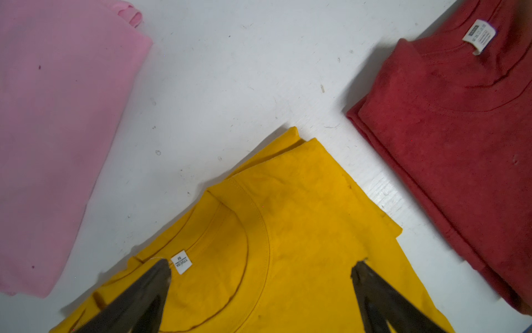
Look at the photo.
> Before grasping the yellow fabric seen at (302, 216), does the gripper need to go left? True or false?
False.
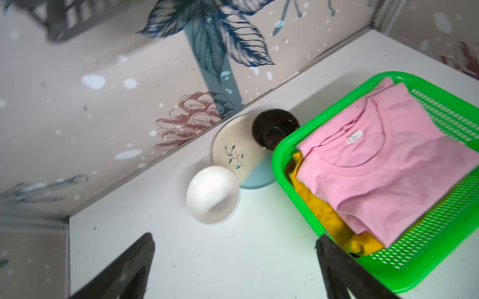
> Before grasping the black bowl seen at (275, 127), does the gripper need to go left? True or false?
False.
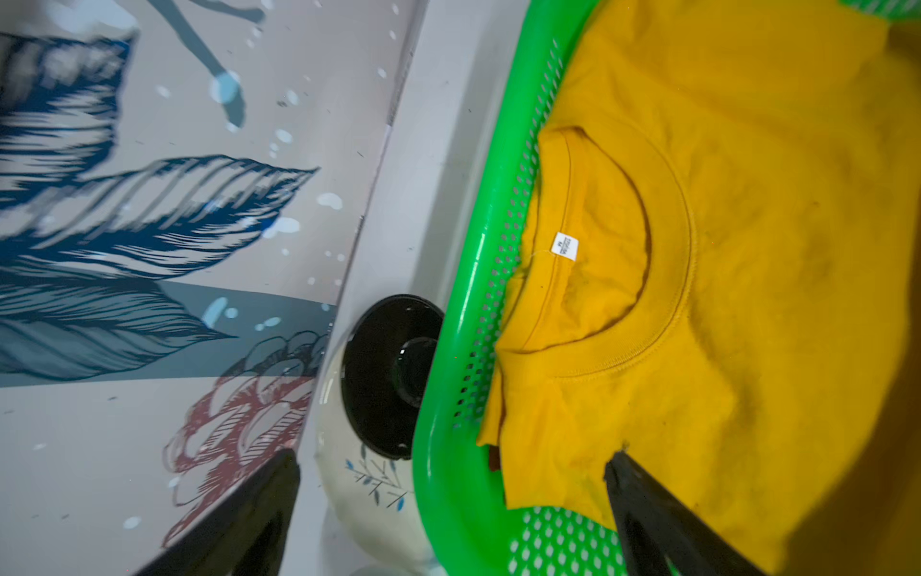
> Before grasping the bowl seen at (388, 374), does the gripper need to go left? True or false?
True.
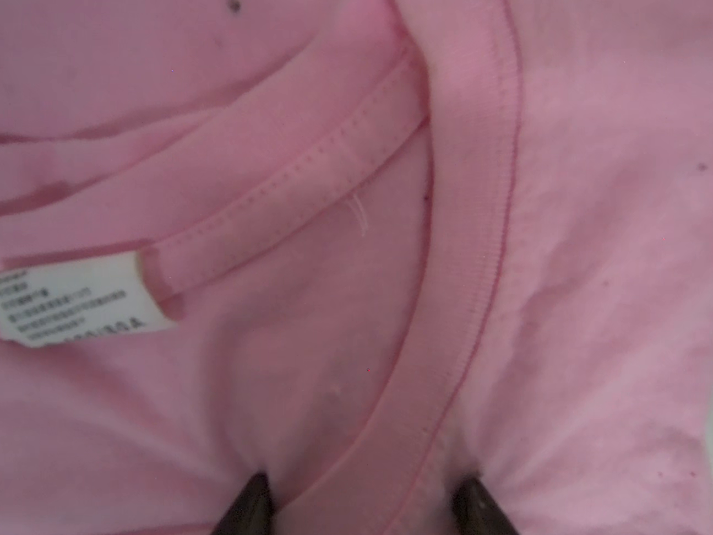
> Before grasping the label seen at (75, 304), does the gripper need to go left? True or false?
True.
